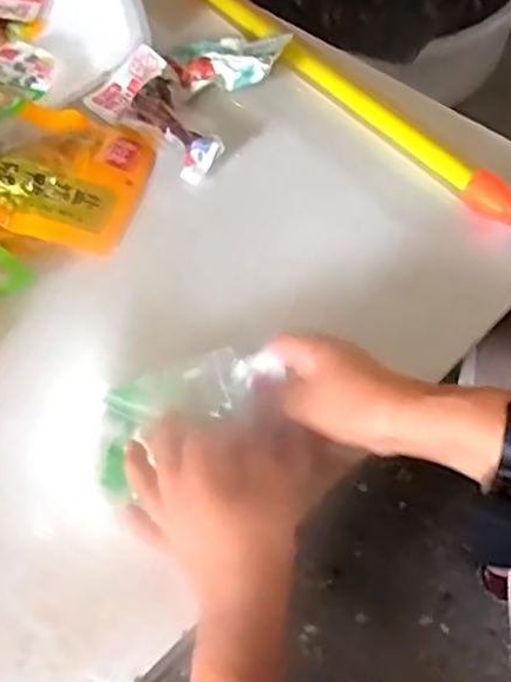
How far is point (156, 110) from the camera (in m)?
0.628
